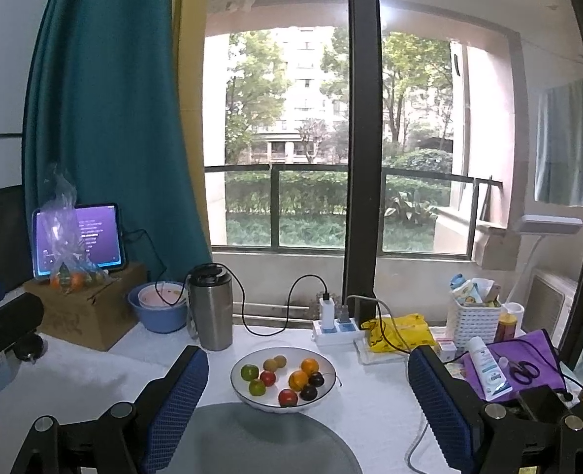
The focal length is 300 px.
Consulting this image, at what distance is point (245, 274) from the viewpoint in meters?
2.123

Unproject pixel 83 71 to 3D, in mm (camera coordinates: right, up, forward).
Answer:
(-538, 439, 559)

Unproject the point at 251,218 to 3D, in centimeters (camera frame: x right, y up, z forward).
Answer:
(-27.9, 13.3, 209.7)

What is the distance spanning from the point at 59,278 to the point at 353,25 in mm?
850

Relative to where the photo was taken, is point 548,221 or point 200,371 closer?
point 200,371

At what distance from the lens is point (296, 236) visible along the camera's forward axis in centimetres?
214.5

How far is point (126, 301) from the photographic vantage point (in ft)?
2.059

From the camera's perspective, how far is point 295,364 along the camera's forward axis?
0.529 meters

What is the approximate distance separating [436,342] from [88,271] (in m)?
0.746

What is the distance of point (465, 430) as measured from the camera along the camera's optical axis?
60 mm

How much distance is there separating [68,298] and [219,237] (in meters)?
1.697

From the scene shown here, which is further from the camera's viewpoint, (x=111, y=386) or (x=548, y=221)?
(x=111, y=386)

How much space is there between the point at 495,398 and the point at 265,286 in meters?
1.817

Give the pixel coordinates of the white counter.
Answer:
(375, 416)

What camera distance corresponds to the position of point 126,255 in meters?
0.730

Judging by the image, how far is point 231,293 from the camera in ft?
1.941

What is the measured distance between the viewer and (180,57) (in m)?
0.499

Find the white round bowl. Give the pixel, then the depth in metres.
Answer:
(241, 392), 0.443 metres

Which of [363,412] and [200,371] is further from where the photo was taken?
[363,412]
